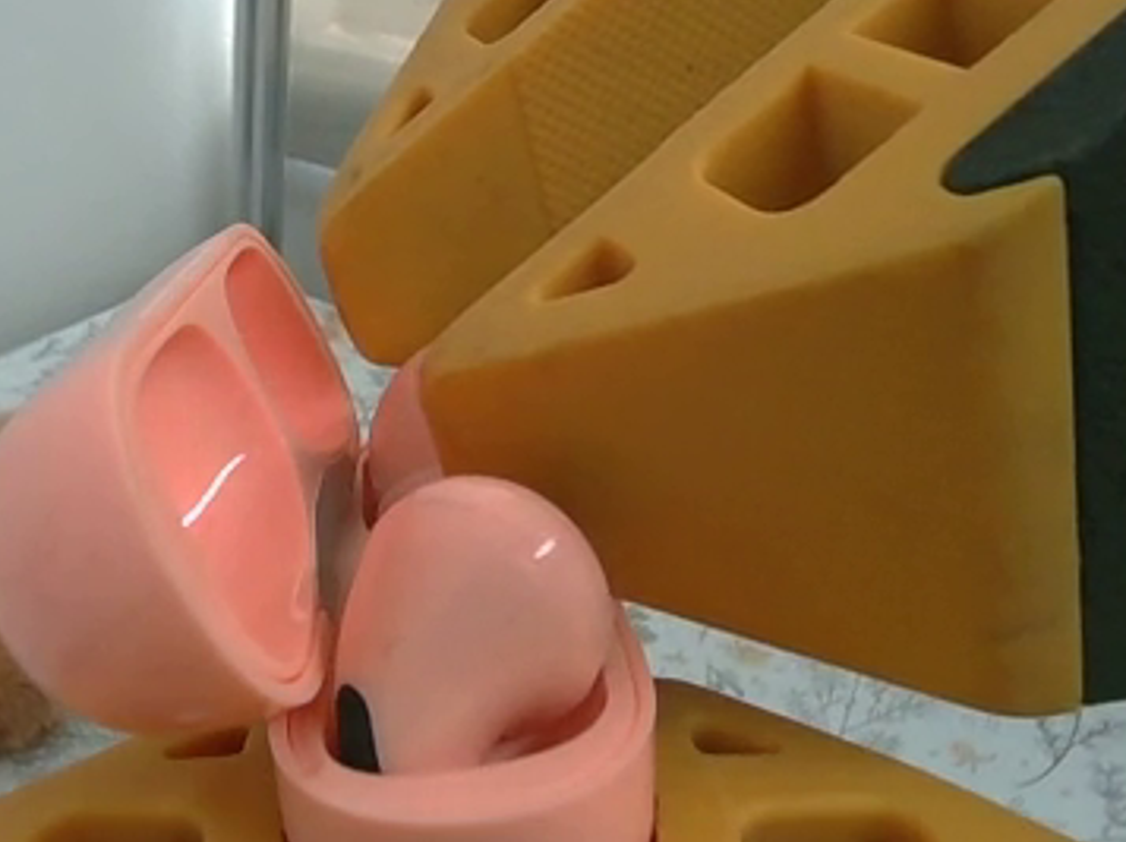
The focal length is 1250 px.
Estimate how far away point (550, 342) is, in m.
0.073
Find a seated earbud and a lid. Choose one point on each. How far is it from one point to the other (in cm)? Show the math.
Seated earbud: at (477, 625), depth ≈ 6.7 cm
Lid: at (156, 499), depth ≈ 6.6 cm
Offset in the image plane ≈ 1.9 cm
Depth offset = 6.7 − 6.6 = 0.1 cm
Straight-line distance = √(offset in the image plane² + depth offset²) = √(1.9² + 0.1²) = 1.9 cm
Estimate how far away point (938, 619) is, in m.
0.070
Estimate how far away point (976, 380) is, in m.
0.061
